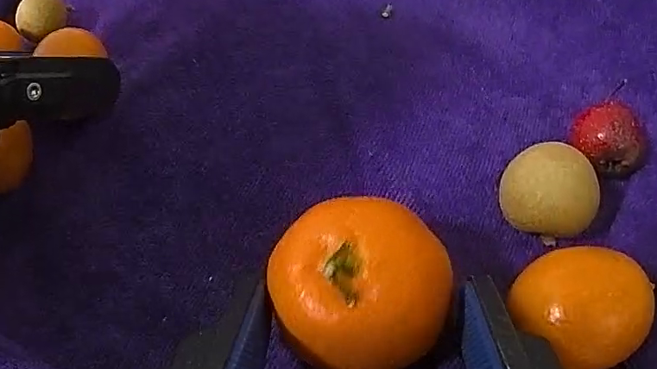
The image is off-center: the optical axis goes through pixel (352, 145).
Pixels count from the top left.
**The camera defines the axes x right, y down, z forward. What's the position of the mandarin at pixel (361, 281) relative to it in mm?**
(-1, 25, 102)

